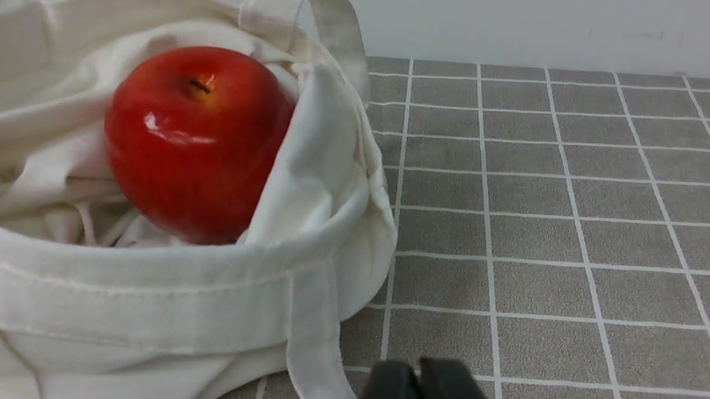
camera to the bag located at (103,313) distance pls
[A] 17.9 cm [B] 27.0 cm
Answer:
B
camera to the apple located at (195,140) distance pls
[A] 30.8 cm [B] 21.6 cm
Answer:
A
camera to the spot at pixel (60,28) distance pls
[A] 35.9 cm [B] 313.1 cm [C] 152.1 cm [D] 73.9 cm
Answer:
A
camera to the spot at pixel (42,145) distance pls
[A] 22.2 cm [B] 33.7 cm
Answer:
B
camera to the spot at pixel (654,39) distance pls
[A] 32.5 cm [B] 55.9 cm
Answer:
B
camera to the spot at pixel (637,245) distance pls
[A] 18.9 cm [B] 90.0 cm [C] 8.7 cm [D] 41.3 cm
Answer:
D
